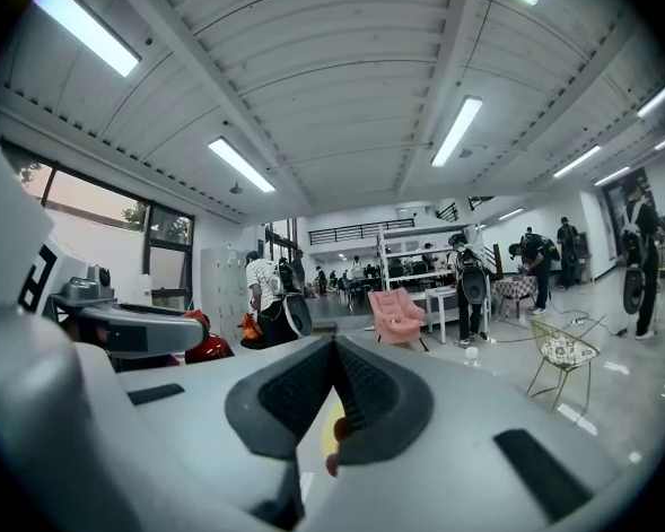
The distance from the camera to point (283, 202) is 3.66 m.
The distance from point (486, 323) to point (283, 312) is 2.82 m.
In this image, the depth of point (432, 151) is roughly 2.11 m.
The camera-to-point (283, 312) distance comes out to 1.68 m.
